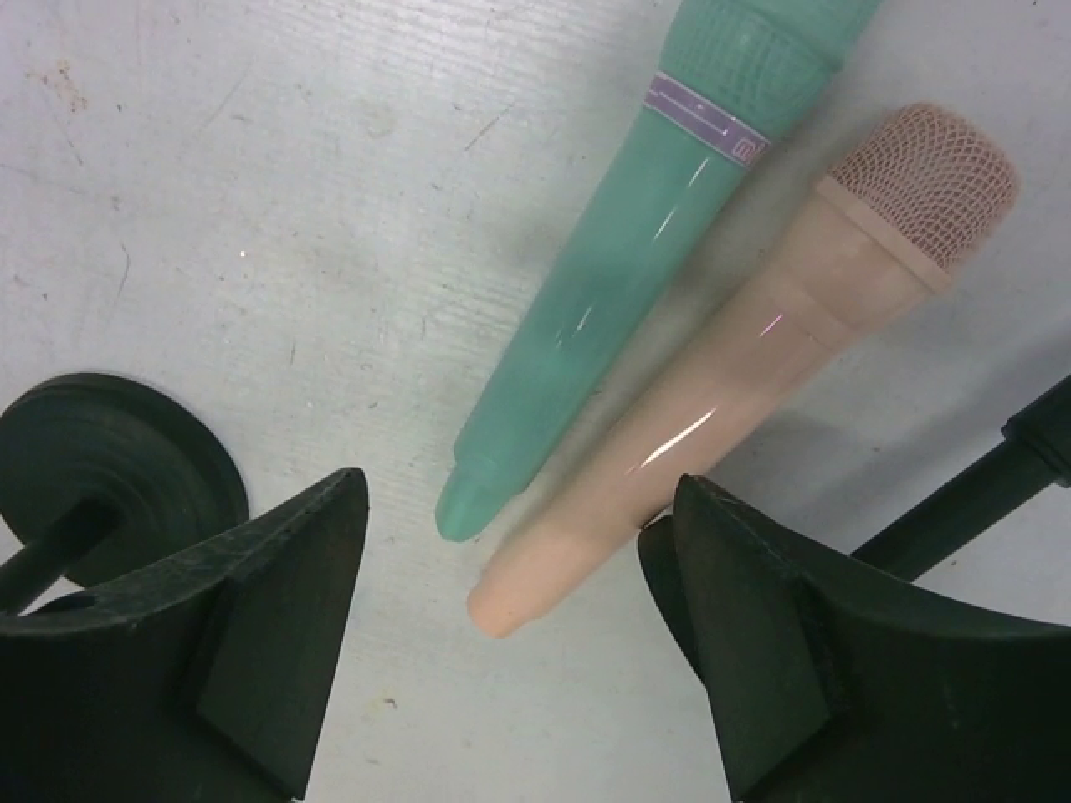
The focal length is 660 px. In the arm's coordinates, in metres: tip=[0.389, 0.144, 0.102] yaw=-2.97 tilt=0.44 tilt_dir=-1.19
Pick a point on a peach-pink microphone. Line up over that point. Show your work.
Peach-pink microphone: pixel (879, 241)
Spot straight below the gripper: (543, 369)
Offset right in the picture ≈ 0.086 m
Offset up in the picture ≈ 0.046 m
Picture right, in the arm's axes = (cos(yaw), sin(yaw)) = (cos(-2.97), sin(-2.97)) = (-0.985, -0.171)
Picture up, in the arm's axes = (-sin(yaw), cos(yaw)) = (0.171, -0.985)
Move = offset right * picture right + offset up * picture up = 0.086 * (-0.985, -0.171) + 0.046 * (0.171, -0.985) = (-0.077, -0.060) m
Goal = tip + move = (0.389, 0.144) + (-0.077, -0.060) = (0.312, 0.084) m
Distance to move = sqrt((-0.077)^2 + (-0.060)^2) = 0.098 m
Lined up before moving (within 0.02 m)? 0.098 >= 0.02, so no
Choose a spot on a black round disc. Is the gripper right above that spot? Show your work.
Black round disc: pixel (91, 435)
Spot straight below the gripper: (543, 369)
Offset right in the picture ≈ -0.182 m
Offset up in the picture ≈ -0.045 m
Picture right, in the arm's axes = (cos(yaw), sin(yaw)) = (cos(-2.97), sin(-2.97)) = (-0.985, -0.171)
Picture up, in the arm's axes = (-sin(yaw), cos(yaw)) = (0.171, -0.985)
Move = offset right * picture right + offset up * picture up = -0.182 * (-0.985, -0.171) + (-0.045) * (0.171, -0.985) = (0.172, 0.075) m
Goal = tip + move = (0.389, 0.144) + (0.172, 0.075) = (0.561, 0.219) m
Distance to move = sqrt(0.172^2 + 0.075^2) = 0.188 m
Lined up (within 0.02 m)? 0.188 >= 0.02, so no
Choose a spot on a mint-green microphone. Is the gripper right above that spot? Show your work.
Mint-green microphone: pixel (745, 67)
Spot straight below the gripper: (543, 369)
Offset right in the picture ≈ 0.048 m
Offset up in the picture ≈ 0.086 m
Picture right, in the arm's axes = (cos(yaw), sin(yaw)) = (cos(-2.97), sin(-2.97)) = (-0.985, -0.171)
Picture up, in the arm's axes = (-sin(yaw), cos(yaw)) = (0.171, -0.985)
Move = offset right * picture right + offset up * picture up = 0.048 * (-0.985, -0.171) + 0.086 * (0.171, -0.985) = (-0.033, -0.093) m
Goal = tip + move = (0.389, 0.144) + (-0.033, -0.093) = (0.356, 0.051) m
Distance to move = sqrt((-0.033)^2 + (-0.093)^2) = 0.099 m
Lined up (within 0.02 m)? 0.099 >= 0.02, so no
